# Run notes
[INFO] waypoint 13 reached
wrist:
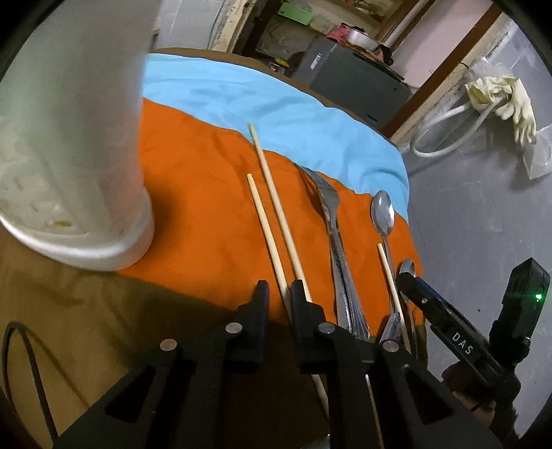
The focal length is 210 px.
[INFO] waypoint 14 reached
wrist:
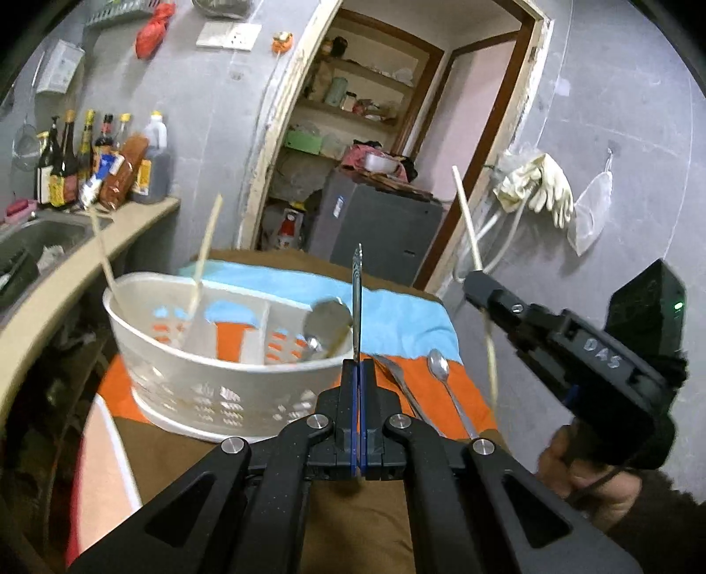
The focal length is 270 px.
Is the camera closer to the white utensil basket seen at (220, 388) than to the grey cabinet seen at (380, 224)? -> Yes
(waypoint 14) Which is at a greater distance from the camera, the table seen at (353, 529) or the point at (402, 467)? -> table seen at (353, 529)
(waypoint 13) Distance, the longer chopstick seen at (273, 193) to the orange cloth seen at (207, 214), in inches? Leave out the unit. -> 2.2
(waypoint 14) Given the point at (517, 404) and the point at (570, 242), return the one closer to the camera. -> point at (570, 242)
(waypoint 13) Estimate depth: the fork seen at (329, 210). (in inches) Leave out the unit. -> 6.7
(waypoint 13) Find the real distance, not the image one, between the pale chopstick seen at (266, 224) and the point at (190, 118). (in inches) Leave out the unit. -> 4.9
